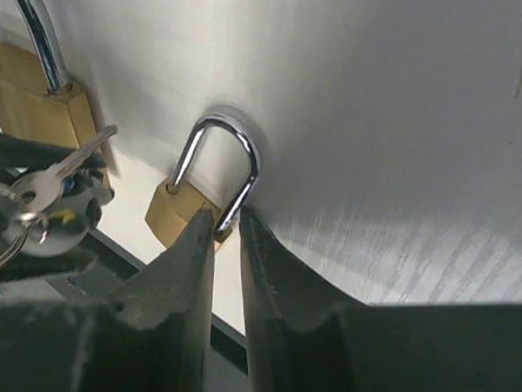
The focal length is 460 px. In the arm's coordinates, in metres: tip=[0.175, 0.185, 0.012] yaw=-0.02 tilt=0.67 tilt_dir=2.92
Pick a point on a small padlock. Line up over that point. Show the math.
Small padlock: pixel (173, 205)
Going straight down, the gripper lands at: (226, 215)
Offset right in the image ≈ -0.018 m
Offset up in the image ≈ -0.002 m
Image right, in the arm's axes = (cos(yaw), sin(yaw)) = (cos(-0.02), sin(-0.02)) = (1.000, -0.020)
Image up, in the arm's axes = (-sin(yaw), cos(yaw)) = (0.020, 1.000)
Move = offset right × image right + offset up × image up = -0.018 × (1.000, -0.020) + (-0.002) × (0.020, 1.000) = (-0.018, -0.002) m
Target = tip + move = (0.175, 0.185) + (-0.018, -0.002) = (0.157, 0.183) m
Distance to move = √((-0.018)² + (-0.002)²) = 0.018 m
Already lined up (within 0.02 m)? 0.018 < 0.02, so yes
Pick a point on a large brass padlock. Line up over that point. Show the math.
Large brass padlock: pixel (29, 91)
Going straight down, the gripper lands at: (226, 215)
Offset right in the image ≈ -0.082 m
Offset up in the image ≈ 0.019 m
Image right, in the arm's axes = (cos(yaw), sin(yaw)) = (cos(-0.02), sin(-0.02)) = (1.000, -0.020)
Image up, in the arm's axes = (-sin(yaw), cos(yaw)) = (0.020, 1.000)
Move = offset right × image right + offset up × image up = -0.082 × (1.000, -0.020) + 0.019 × (0.020, 1.000) = (-0.082, 0.021) m
Target = tip + move = (0.175, 0.185) + (-0.082, 0.021) = (0.093, 0.206) m
Distance to move = √((-0.082)² + 0.021²) = 0.085 m
Already lined up (within 0.02 m)? 0.085 ≥ 0.02, so no
